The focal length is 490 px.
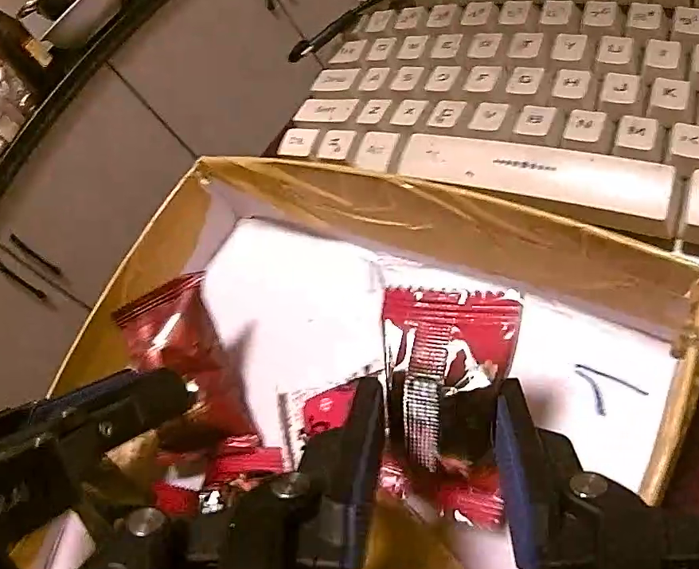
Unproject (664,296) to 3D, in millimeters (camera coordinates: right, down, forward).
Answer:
(83, 4, 112)

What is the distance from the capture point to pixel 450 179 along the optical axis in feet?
0.568

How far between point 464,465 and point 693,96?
0.468ft

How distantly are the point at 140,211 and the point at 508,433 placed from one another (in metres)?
0.957

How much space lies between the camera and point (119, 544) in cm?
6.9

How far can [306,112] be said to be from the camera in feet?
0.777

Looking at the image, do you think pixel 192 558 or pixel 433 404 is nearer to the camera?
pixel 192 558

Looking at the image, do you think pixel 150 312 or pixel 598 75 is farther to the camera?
pixel 150 312

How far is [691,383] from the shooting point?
0.304ft

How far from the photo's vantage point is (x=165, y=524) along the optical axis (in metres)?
0.075

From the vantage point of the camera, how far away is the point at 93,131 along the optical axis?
796 millimetres

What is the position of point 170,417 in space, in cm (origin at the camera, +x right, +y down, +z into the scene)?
(-6.7, 4.9, 16.9)

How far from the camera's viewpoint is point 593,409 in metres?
0.130

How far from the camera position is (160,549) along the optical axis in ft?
0.225

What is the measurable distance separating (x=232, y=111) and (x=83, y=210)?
1.237 feet

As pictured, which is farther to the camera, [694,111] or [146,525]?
[694,111]

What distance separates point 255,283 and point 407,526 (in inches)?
5.55

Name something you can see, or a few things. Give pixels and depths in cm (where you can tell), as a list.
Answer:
- white keyboard [681,100]: 13.0 cm
- red snack packet [450,340]
